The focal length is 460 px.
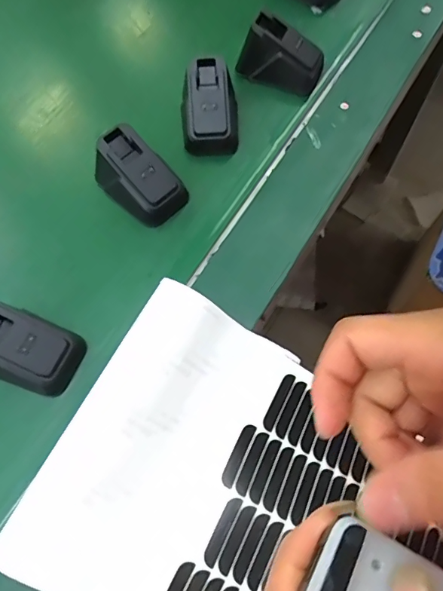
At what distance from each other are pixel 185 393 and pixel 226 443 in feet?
0.127

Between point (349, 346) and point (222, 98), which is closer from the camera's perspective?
point (349, 346)

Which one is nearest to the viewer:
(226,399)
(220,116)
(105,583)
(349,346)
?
(349,346)

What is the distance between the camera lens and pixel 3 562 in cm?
21.5

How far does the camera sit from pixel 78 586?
0.739 ft

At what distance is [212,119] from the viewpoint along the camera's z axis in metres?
0.342

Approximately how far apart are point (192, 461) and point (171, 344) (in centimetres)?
6.6

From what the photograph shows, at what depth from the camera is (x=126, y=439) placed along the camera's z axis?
0.242 m

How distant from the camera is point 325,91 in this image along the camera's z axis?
0.382 meters

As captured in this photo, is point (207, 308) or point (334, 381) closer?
point (334, 381)

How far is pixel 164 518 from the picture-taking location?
9.62 inches

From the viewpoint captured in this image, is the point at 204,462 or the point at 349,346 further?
the point at 204,462

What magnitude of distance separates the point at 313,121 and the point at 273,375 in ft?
0.688

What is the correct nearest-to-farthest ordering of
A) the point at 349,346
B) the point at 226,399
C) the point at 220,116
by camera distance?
the point at 349,346
the point at 226,399
the point at 220,116

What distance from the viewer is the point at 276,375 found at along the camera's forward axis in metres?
0.285

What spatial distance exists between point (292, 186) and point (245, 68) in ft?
0.385

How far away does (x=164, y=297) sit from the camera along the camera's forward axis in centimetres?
26.6

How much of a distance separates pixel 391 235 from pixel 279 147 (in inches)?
34.80

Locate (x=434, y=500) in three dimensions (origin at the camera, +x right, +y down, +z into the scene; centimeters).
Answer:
(7.4, 7.1, 15.8)

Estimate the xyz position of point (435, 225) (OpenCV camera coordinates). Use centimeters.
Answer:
(41.1, -13.5, 87.6)

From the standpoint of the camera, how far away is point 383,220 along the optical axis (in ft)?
3.832

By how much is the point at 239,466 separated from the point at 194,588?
0.065 m

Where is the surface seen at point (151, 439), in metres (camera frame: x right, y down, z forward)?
(-0.038, 0.078, 0.248)
